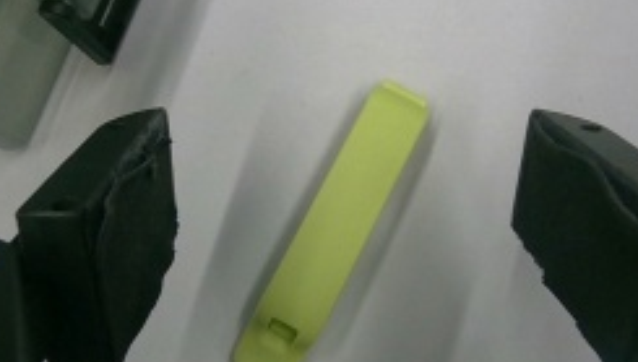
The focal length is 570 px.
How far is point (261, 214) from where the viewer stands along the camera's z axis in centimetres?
12.1

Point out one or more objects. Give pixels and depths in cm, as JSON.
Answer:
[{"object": "small yellow-green flat plastic clip", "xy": [337, 233], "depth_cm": 11.5}]

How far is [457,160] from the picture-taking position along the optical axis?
0.125 m

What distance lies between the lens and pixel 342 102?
0.411 ft

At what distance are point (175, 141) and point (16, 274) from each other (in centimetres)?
6.3

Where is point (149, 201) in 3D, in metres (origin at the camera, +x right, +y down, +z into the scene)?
(-0.025, 0.003, 0.083)

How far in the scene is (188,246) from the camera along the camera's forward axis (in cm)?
11.9

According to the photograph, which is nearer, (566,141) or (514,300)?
(566,141)

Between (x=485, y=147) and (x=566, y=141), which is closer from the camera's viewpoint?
(x=566, y=141)

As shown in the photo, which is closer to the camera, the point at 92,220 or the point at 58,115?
the point at 92,220

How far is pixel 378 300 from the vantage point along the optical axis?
11.9 centimetres

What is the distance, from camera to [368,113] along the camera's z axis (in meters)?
0.119

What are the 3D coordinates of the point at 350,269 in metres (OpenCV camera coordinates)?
(0.006, 0.018, 0.114)

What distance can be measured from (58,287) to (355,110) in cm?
7.6

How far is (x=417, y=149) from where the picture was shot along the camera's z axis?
124 mm

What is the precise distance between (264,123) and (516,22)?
63mm

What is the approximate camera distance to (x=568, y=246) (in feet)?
0.277

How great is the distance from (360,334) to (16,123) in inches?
3.27
